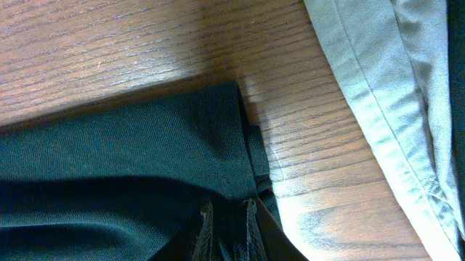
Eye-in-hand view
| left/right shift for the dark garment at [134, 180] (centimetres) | left 5.6 |
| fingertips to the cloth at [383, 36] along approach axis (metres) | 0.047 |
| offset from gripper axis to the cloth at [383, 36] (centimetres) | right 7.2 and up 6.5 |
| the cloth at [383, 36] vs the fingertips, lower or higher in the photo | higher |
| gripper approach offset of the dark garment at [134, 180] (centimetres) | 4.0 |
